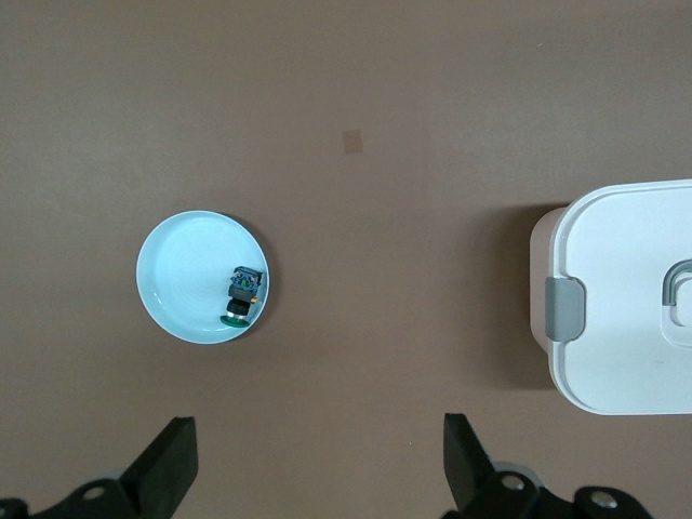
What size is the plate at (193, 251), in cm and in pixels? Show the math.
True size ~ 18.4 cm
Edges: (202, 211), (202, 343)
Size in pixels = 343 - 211 = 132 px
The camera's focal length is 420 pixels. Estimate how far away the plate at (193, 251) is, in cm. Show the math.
Distance = focal length * true size / size in pixels = 420 * 18.4 / 132 = 58.5 cm
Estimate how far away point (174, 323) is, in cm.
59.2
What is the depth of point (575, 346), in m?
0.419
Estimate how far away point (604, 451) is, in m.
0.591
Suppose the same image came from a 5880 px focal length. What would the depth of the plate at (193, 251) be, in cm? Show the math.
Distance = focal length * true size / size in pixels = 5880 * 18.4 / 132 = 819.6 cm
